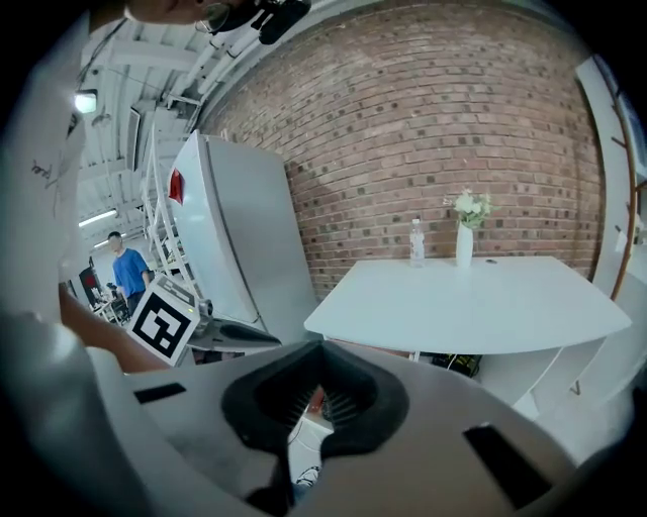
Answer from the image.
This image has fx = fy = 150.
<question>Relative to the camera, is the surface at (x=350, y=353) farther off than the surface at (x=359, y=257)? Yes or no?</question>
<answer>no</answer>
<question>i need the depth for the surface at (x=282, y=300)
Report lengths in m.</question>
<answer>0.797 metres</answer>
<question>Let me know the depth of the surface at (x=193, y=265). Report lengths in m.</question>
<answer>0.689 metres</answer>
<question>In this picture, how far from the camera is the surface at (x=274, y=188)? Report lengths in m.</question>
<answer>0.770 metres</answer>
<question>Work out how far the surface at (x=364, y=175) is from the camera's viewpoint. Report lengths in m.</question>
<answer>0.727 metres</answer>
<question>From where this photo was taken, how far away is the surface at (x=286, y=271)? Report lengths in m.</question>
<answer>0.841 metres</answer>
